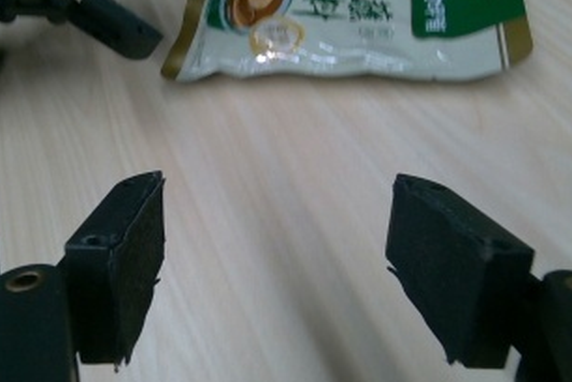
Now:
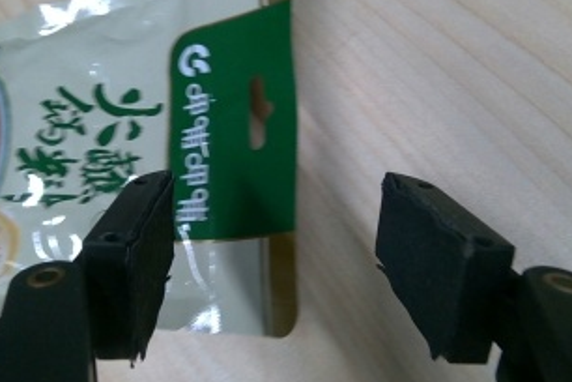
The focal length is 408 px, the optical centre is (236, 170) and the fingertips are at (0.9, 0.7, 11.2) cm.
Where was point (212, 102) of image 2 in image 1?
out of view
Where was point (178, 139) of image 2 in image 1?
out of view
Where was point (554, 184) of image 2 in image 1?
out of view
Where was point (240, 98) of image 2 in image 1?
out of view
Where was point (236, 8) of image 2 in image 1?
out of view
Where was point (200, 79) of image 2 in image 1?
out of view
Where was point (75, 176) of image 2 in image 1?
[345, 8]
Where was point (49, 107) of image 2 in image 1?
out of view
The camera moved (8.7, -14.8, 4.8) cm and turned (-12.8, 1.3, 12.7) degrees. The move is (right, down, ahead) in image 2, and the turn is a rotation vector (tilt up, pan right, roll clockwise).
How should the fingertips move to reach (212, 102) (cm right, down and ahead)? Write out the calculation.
In image 1: out of view, so can't triangulate
Depth by eye: about 14.2 cm
Right of the camera = (x - centre x) * depth / focal length = (212 - 236) * 14.2 / 408 = -0.8 cm
Down from the camera = (y - centre y) * depth / focal length = (102 - 170) * 14.2 / 408 = -2.4 cm
Offset = (right, down, depth) - fingertips = (-0.8, -2.4, 14.2) - (0.9, 0.7, 11.2) = (-1.7, -3.1, 3.0) cm
Would the fingertips close on that exact spot? no
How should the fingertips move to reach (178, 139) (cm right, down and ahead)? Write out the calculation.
In image 1: out of view, so can't triangulate
Depth by eye: about 14.4 cm
Right of the camera = (x - centre x) * depth / focal length = (178 - 236) * 14.4 / 408 = -2.0 cm
Down from the camera = (y - centre y) * depth / focal length = (139 - 170) * 14.4 / 408 = -1.1 cm
Offset = (right, down, depth) - fingertips = (-2.0, -1.1, 14.4) - (0.9, 0.7, 11.2) = (-2.9, -1.8, 3.2) cm
Would the fingertips close on that exact spot? no
